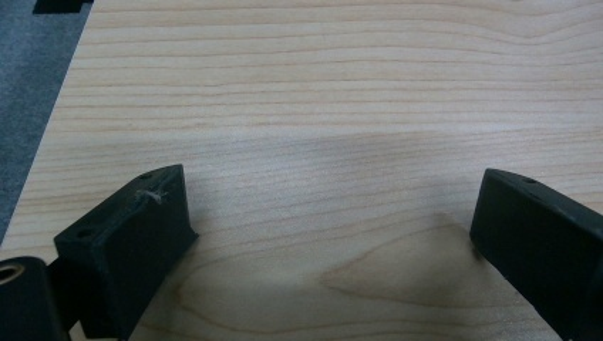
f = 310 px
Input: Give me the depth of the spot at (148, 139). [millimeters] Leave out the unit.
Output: 114
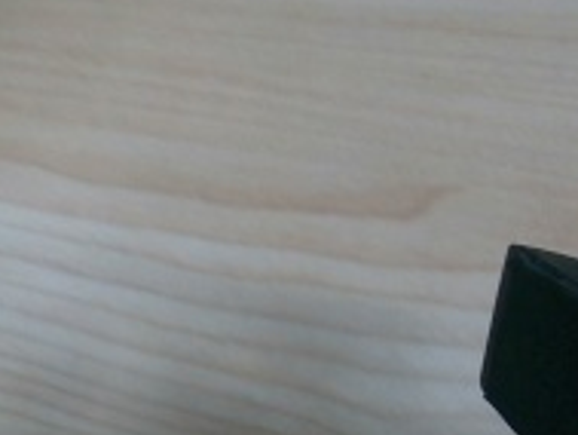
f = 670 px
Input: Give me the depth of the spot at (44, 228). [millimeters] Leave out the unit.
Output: 167
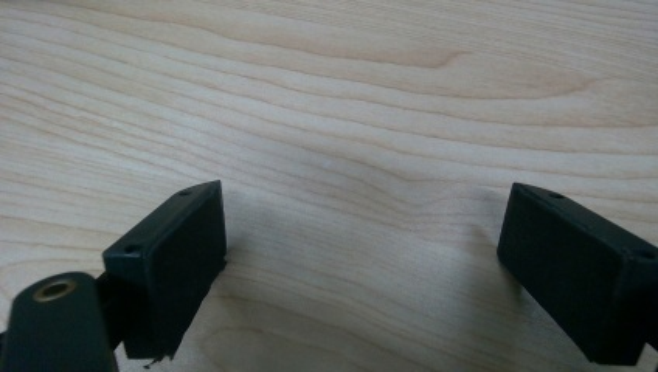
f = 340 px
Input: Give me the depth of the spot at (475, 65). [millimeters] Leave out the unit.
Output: 136
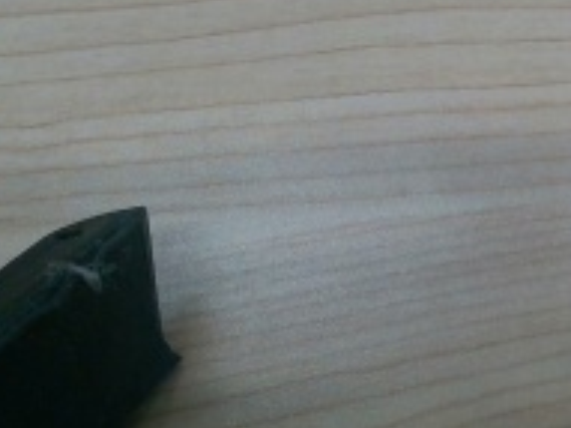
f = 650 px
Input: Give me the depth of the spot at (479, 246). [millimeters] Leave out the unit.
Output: 102
